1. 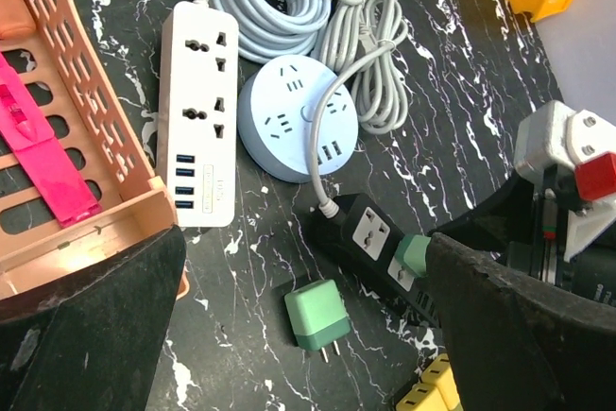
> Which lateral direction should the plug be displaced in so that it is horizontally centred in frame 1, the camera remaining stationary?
Left
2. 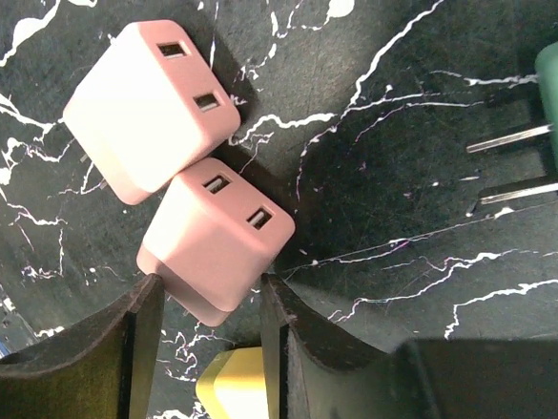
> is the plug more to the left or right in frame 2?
Left
